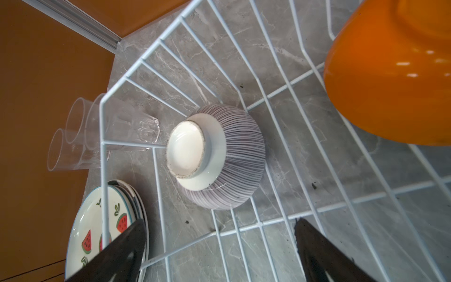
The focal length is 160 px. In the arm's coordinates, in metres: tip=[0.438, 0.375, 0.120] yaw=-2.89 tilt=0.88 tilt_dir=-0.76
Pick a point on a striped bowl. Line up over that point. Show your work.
Striped bowl: pixel (234, 186)
Where the gripper would land: (267, 204)
Gap right in the image ~ -0.011 m
Gap up in the image ~ 0.020 m
Image right, in the arm's axes = (cos(yaw), sin(yaw)) = (cos(-2.89), sin(-2.89)) = (-0.969, -0.249)
Image up, in the arm's axes = (-sin(yaw), cos(yaw)) = (0.249, -0.969)
Move = gap right * image right + gap up * image up = -0.011 * (-0.969, -0.249) + 0.020 * (0.249, -0.969) = (0.016, -0.017) m
Goal = tip + move = (0.438, 0.375) + (0.016, -0.017) = (0.454, 0.358) m
Length of the move = sqrt(0.016**2 + (-0.017)**2) = 0.023 m
Lined up already (within 0.02 m)? 0.023 >= 0.02, so no
